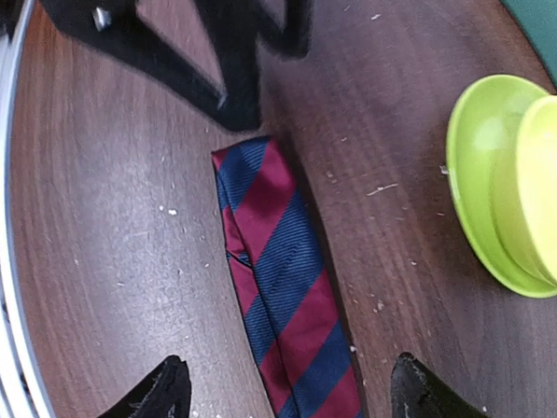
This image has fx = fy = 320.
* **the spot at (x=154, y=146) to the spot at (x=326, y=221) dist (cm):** 10.8
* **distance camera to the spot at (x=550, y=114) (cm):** 13.5
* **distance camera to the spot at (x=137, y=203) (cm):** 17.0
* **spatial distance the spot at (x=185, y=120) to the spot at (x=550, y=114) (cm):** 22.3
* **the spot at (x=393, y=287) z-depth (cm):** 16.2
